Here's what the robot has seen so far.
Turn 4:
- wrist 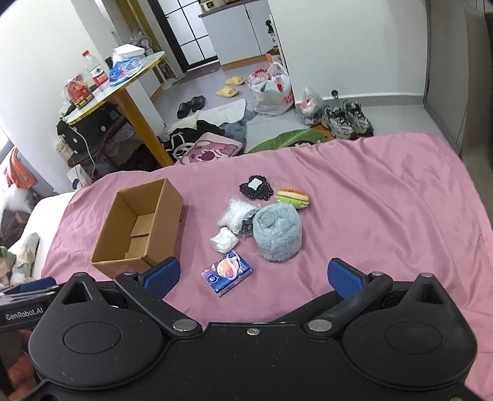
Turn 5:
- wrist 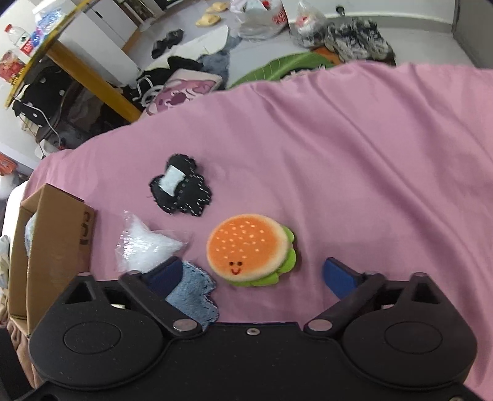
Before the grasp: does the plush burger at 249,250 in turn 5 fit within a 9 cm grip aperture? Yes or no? yes
